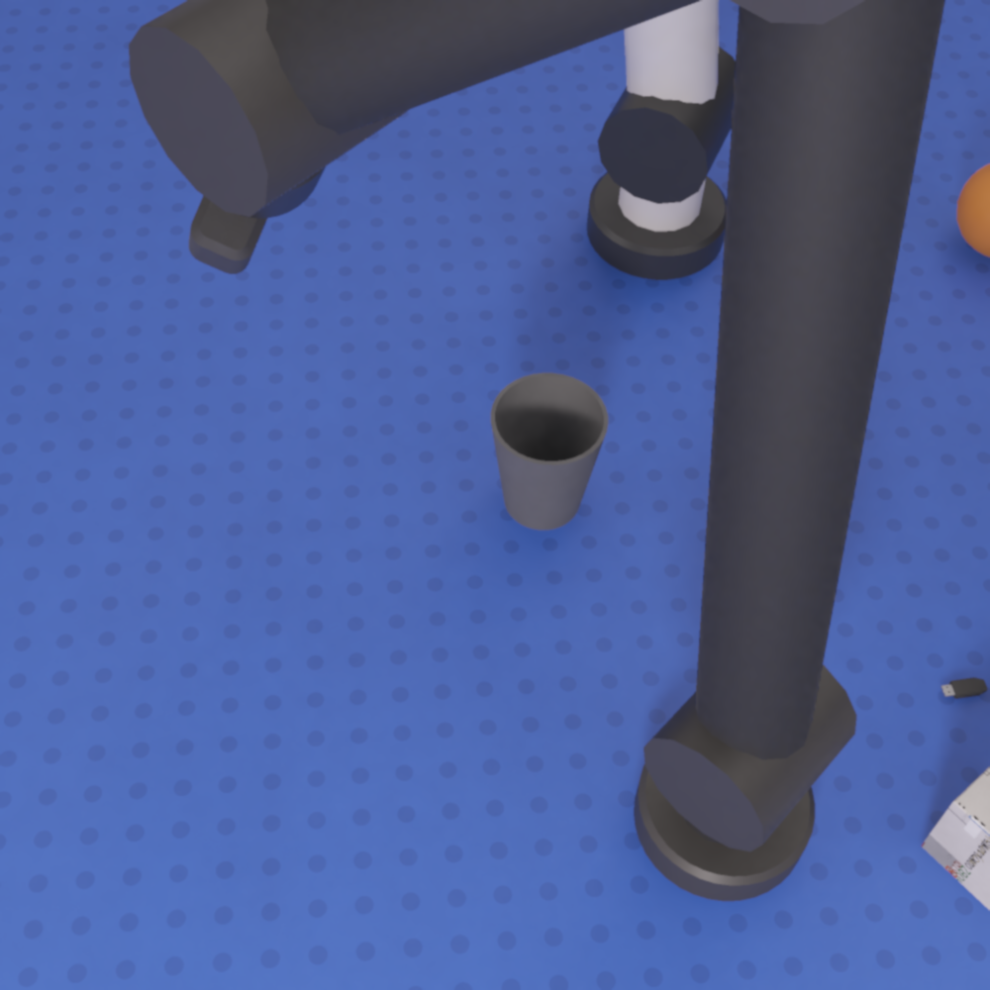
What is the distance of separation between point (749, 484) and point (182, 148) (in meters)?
0.271

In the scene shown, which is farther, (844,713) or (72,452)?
(72,452)

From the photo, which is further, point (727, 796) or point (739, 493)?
point (727, 796)

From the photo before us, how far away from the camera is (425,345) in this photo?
1.095m

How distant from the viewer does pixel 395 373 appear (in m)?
1.077

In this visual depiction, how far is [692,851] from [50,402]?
1.902 feet

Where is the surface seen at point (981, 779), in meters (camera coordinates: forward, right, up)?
(0.816, 0.285, -0.167)

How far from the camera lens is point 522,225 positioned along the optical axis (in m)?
1.176

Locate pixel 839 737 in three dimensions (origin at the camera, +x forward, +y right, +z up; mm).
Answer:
(764, 189, -133)

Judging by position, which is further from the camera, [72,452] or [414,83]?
[72,452]

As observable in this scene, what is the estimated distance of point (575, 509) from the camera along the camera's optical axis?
0.990m

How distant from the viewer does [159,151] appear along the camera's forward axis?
121.8 cm

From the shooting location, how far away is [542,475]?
0.926 m

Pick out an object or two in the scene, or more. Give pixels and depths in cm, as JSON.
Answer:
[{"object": "cup", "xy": [546, 434], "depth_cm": 99.7}]

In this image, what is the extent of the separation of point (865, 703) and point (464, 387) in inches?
14.90

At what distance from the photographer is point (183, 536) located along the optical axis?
3.231ft

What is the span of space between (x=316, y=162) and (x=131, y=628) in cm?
47.7

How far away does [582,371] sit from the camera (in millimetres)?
1083
